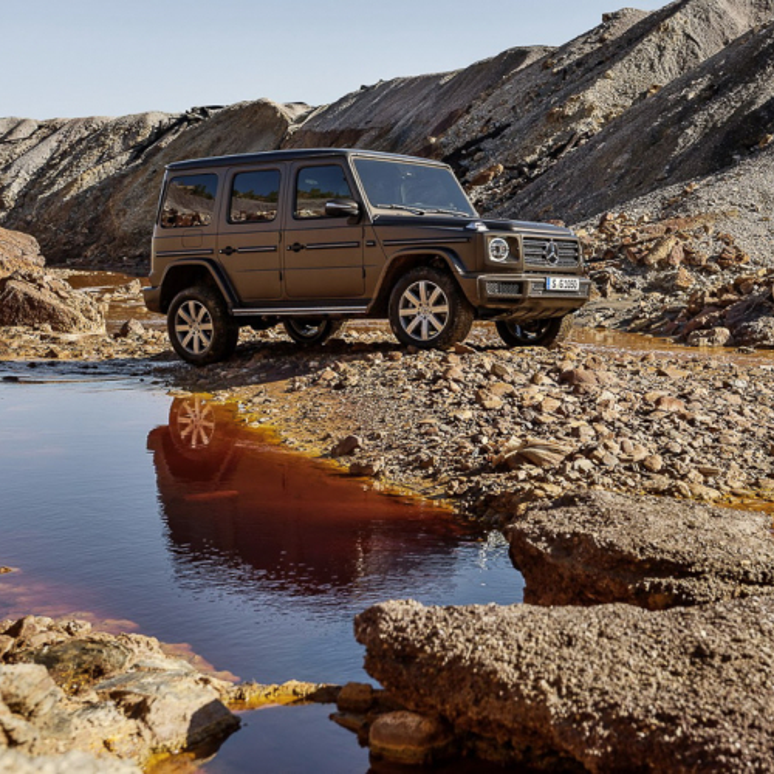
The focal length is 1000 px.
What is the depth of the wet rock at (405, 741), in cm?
322.1
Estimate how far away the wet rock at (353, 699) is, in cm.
358.4
